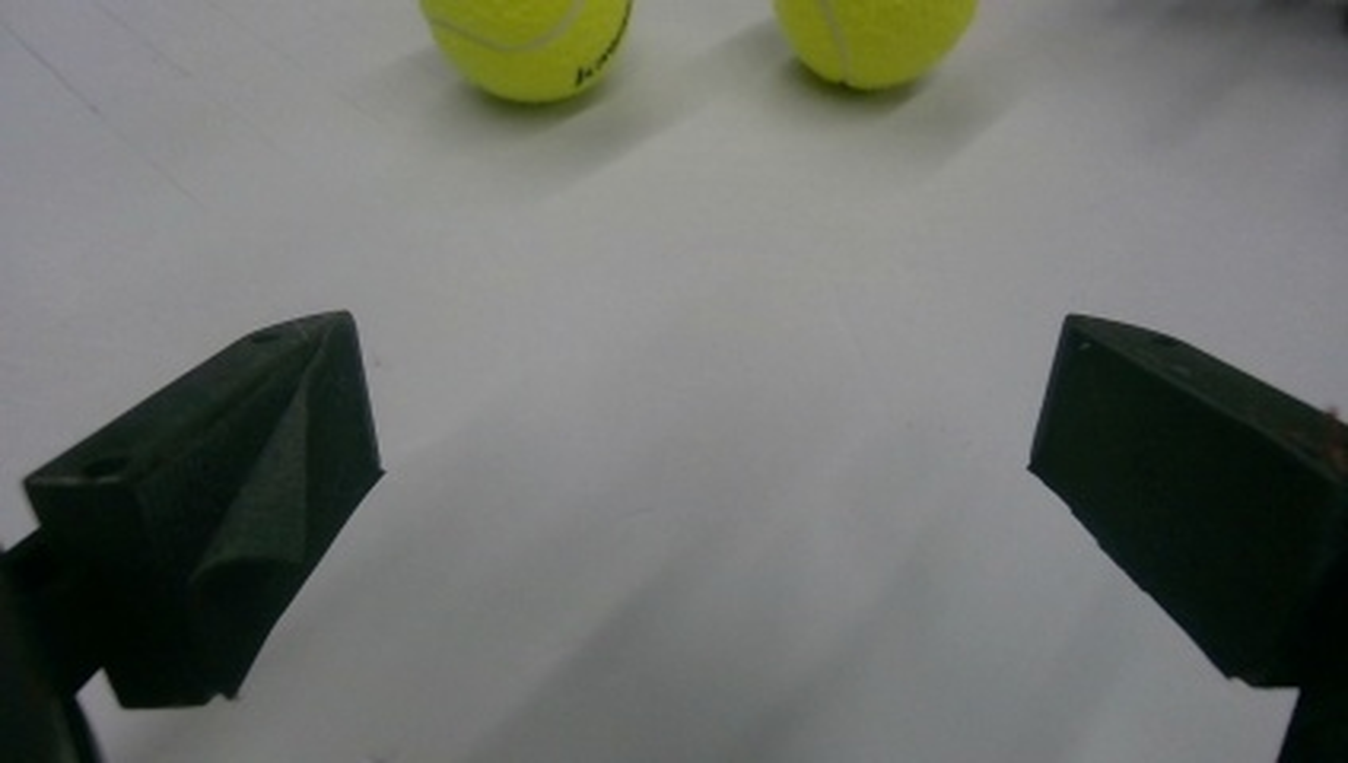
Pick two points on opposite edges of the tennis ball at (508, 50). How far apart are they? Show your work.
Physical span ≈ 5.2 cm
Edge pixels: (443, 50), (615, 50)
Span in pixels = 615 − 443 = 172 px
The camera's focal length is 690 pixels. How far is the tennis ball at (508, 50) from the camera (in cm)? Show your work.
Distance = focal length × physical span / span in pixels = 690 × 5.2 / 172 = 20.9 cm
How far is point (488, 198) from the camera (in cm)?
20.5
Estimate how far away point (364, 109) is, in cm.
23.1
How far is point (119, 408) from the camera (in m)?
0.16
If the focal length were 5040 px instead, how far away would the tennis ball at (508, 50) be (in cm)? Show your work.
Distance = focal length × physical span / span in pixels = 5040 × 5.2 / 172 = 152.4 cm
